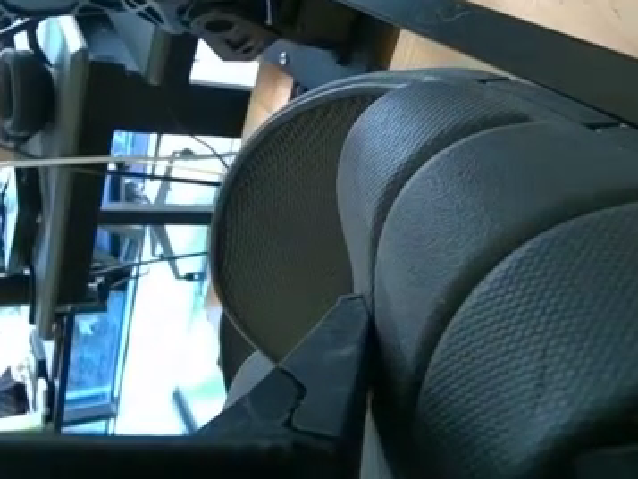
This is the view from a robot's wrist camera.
lens-to-surface at column 444, row 453 distance: 7.4 centimetres.
range to the surface at column 419, row 336: 8.1 centimetres.
the surface at column 34, row 186 minus the surface at column 461, row 286 depth: 74.5 centimetres.
the surface at column 156, row 308 z-depth: 341.5 centimetres.
the surface at column 381, row 397 depth estimate: 9.0 centimetres.
lens-to-surface at column 188, row 286 distance: 313.2 centimetres.
